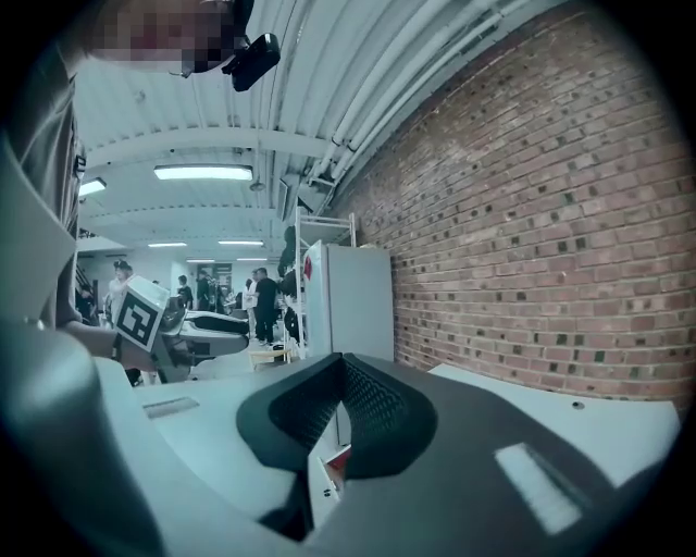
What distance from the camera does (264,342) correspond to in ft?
10.423

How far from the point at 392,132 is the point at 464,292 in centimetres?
140.6

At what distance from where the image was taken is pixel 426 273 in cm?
97.7

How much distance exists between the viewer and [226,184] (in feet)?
6.712

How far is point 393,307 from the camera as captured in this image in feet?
4.172

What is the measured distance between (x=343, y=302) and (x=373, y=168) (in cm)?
133.1

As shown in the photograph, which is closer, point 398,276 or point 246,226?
point 398,276

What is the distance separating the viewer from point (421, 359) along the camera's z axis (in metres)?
0.991

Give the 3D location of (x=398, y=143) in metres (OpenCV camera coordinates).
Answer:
(0.410, -1.086, 1.096)

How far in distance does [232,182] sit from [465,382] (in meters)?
3.383

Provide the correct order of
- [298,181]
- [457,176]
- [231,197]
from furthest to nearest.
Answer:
[231,197], [298,181], [457,176]

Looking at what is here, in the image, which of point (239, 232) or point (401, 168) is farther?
point (239, 232)

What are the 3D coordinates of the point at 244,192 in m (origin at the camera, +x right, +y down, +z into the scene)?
(-1.777, -1.434, 2.351)

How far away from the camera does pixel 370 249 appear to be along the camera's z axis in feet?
3.674

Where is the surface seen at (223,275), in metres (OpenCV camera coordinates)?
(-3.911, -0.007, 4.431)

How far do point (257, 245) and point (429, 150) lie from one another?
4746 mm

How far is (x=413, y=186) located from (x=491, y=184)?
53.3cm

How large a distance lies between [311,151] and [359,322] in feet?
5.876

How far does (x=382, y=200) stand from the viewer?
53.25 inches

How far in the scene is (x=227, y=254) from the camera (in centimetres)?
417.2

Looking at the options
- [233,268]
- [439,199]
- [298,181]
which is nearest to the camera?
[439,199]

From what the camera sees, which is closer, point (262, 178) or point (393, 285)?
point (393, 285)

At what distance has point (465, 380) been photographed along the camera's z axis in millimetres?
619
